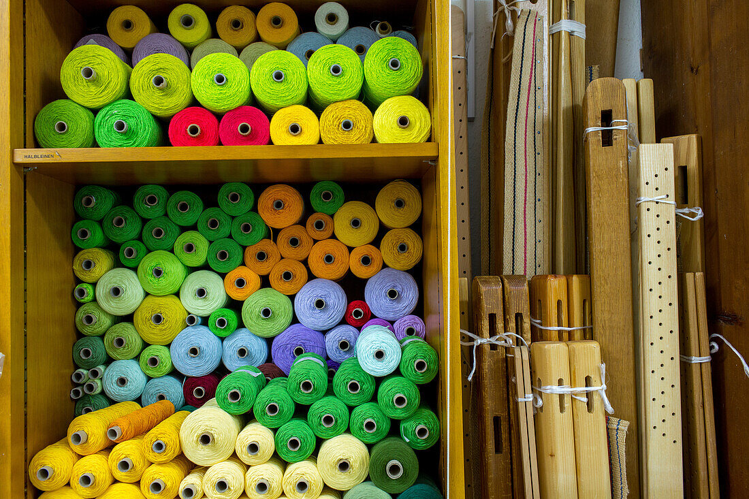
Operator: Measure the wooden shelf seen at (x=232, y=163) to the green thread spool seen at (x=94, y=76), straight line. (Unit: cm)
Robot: 26.0
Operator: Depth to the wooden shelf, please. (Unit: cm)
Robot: 81.0
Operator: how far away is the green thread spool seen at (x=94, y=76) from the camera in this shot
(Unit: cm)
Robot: 82.4
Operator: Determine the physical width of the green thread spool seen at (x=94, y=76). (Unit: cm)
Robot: 11.1
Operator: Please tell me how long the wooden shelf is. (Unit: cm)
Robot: 64.1
